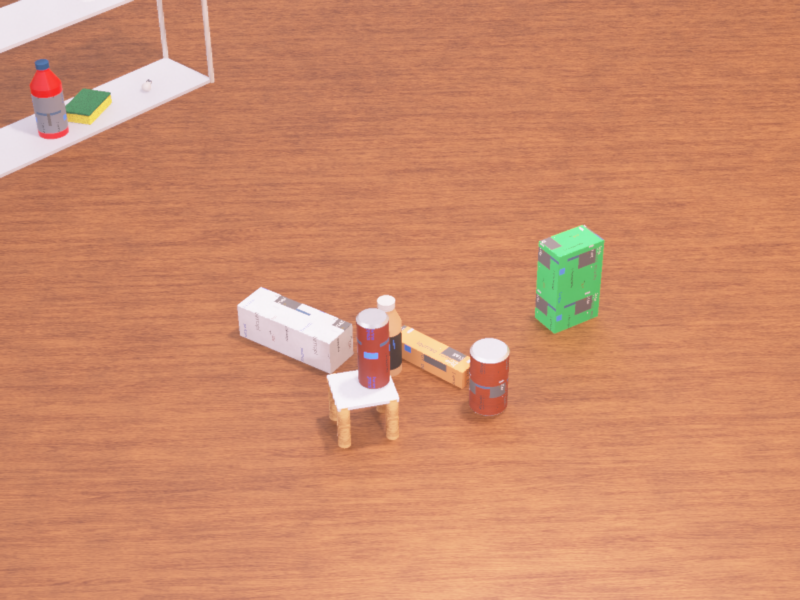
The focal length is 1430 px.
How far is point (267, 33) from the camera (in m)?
3.67
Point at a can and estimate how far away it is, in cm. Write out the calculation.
Pixel: (488, 377)
Edge pixels: (487, 415), (490, 338)
Apparent size = √((490 - 487)² + (415 - 338)²) = 77 px
Actual size ≈ 13.3 cm
Depth = focal length · actual size / apparent size = 1430 · 13.3 / 77 = 247.0 cm
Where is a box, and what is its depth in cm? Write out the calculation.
Pixel: (568, 278)
Edge pixels: (566, 328), (572, 229)
Apparent size = √((572 - 566)² + (328 - 229)²) = 99 px
Actual size ≈ 18.5 cm
Depth = focal length · actual size / apparent size = 1430 · 18.5 / 99 = 267.2 cm
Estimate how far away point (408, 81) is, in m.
3.44
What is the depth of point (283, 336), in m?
2.56
